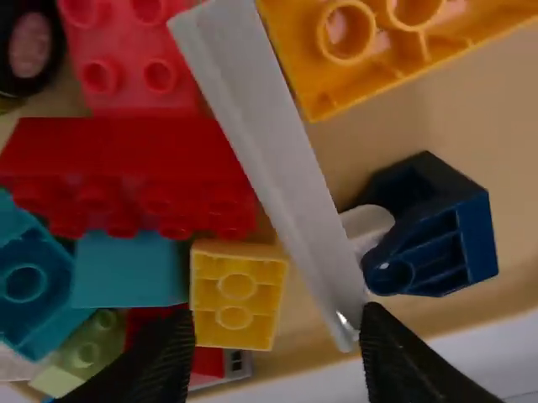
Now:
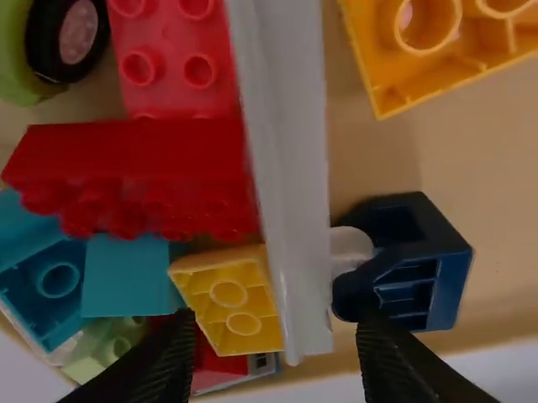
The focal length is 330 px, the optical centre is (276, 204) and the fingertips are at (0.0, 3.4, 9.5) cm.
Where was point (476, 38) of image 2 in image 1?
[396, 48]
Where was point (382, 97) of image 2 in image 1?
[314, 103]
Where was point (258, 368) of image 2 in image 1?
[233, 372]
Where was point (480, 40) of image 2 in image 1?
[400, 50]
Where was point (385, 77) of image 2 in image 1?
[317, 84]
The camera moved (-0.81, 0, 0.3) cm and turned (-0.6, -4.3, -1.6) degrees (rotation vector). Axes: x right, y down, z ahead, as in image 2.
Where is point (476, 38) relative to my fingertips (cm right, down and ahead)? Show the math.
In image 1: (396, 48)
Lens distortion: small
Without the rotation = (396, 48) rotated by (0.6, 4.3, 1.6) degrees = (430, 43)
Disparity in x = 430 - 476 = -46 px
Pixels from centre = 430 - 276 = 154 px
Depth = (focal length * move right - pixels from centre * move ahead) / disparity = (330 * (-0.81) - 154 * 0.3) / (-46) = (-267.3 - 46.2) / (-46) = -313.5 / (-46) = 6.8 cm
Right of the camera = (x - centre x) * depth / focal length = (476 - 276) * 6.8 / 330 = 4.1 cm
Down from the camera = (y - centre y) * depth / focal length = (38 - 204) * 6.8 / 330 = -3.4 cm
Offset = (right, down, depth) - fingertips = (4.1, -3.4, 6.8) - (0.0, 3.4, 9.5) = (4.1, -6.8, -2.7) cm
Would the fingertips close on that exact spot? no
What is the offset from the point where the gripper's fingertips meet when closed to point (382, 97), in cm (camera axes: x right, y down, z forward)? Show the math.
In image 1: (314, 103)
Lens distortion: small
Without the rotation = (314, 103) rotated by (0.6, 4.3, 1.6) degrees = (342, 99)
Disparity in x = 342 - 382 = -40 px
Pixels from centre = 342 - 276 = 66 px
Depth = (focal length * move right - pixels from centre * move ahead) / disparity = (330 * (-0.81) - 66 * 0.3) / (-40) = (-267.3 - 19.8) / (-40) = -287.1 / (-40) = 7.2 cm
Right of the camera = (x - centre x) * depth / focal length = (382 - 276) * 7.2 / 330 = 2.3 cm
Down from the camera = (y - centre y) * depth / focal length = (97 - 204) * 7.2 / 330 = -2.3 cm
Offset = (right, down, depth) - fingertips = (2.3, -2.3, 7.2) - (0.0, 3.4, 9.5) = (2.3, -5.7, -2.3) cm
Would the fingertips close on that exact spot? no
